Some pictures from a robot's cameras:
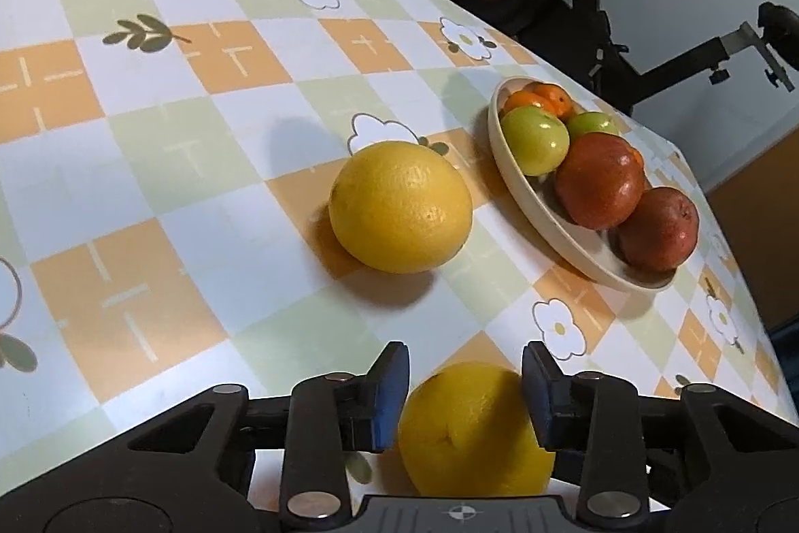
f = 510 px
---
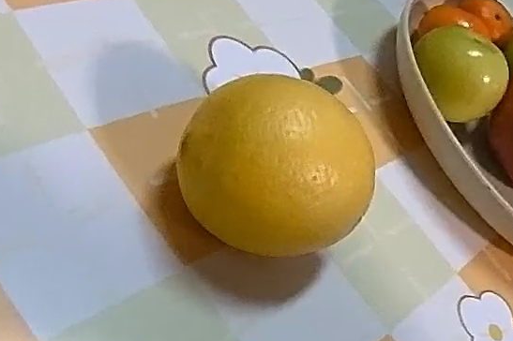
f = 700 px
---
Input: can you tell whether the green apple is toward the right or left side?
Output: Right
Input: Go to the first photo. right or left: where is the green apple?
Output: Right
